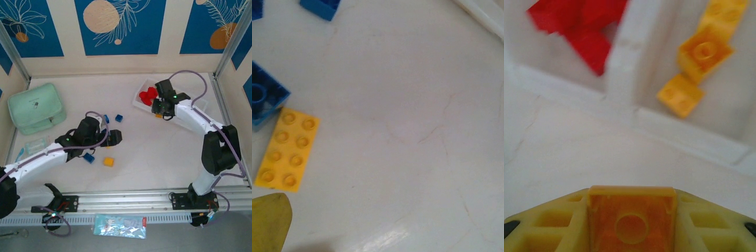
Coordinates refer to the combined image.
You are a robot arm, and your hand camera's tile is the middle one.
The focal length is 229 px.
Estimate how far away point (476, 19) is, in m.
0.352
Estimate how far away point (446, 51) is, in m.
0.313
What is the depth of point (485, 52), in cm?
36.0
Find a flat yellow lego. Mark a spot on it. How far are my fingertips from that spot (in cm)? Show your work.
Where the fingertips would meet: at (403, 204), depth ≈ 9.4 cm
Flat yellow lego: at (288, 149), depth ≈ 18.1 cm
Forward = object depth − fingertip depth = 18.1 − 9.4 = 8.7 cm
Right of the fingertips ≈ -9.1 cm
Down from the fingertips ≈ -1.1 cm
Straight-line distance = √(forward² + right² + down²) = √(8.7² + (-9.1)² + (-1.1)²) = 12.6 cm
